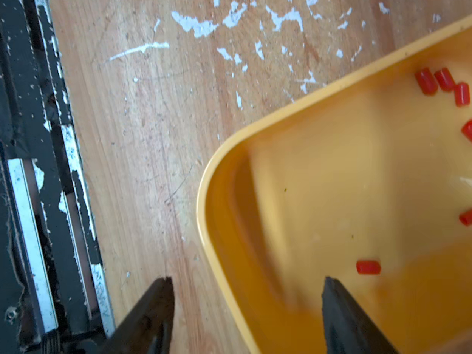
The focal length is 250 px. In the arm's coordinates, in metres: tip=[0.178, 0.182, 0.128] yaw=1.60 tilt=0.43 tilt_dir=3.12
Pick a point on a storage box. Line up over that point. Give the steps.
Storage box: at (349, 183)
Where the gripper would land: (252, 211)
Gap right in the image: about 0.082 m
Gap up in the image: about 0.023 m
Image right, in the arm's axes = (cos(yaw), sin(yaw)) = (cos(1.60), sin(1.60)) = (-0.029, 1.000)
Image up, in the arm's axes = (-sin(yaw), cos(yaw)) = (-1.000, -0.029)
Move = gap right * image right + gap up * image up = 0.082 * (-0.029, 1.000) + 0.023 * (-1.000, -0.029) = (-0.025, 0.081) m
New position = tip + move = (0.178, 0.182) + (-0.025, 0.081) = (0.153, 0.263) m
Distance to move = sqrt((-0.025)^2 + 0.081^2) = 0.085 m
Lined up to begin with (within 0.02 m)? 0.085 >= 0.02, so no
